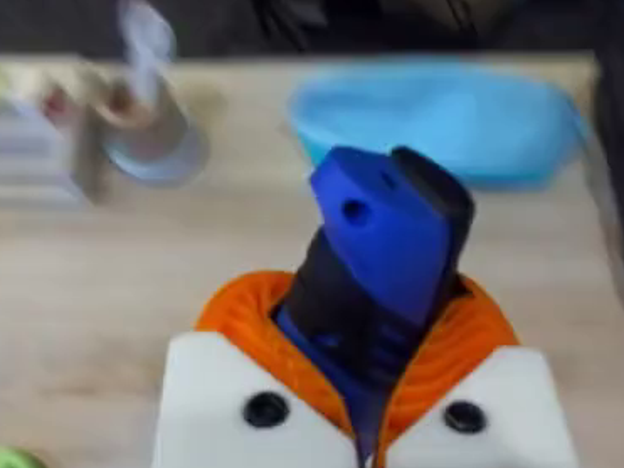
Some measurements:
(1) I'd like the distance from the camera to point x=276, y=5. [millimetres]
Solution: 1711 mm
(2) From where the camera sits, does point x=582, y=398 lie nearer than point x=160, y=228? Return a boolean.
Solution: True
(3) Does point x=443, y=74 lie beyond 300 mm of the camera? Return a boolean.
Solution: True
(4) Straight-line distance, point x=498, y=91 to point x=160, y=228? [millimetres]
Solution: 301 mm
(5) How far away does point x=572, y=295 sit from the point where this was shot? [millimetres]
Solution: 486 mm
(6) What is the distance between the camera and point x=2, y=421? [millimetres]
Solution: 470 mm
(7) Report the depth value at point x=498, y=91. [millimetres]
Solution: 465 mm
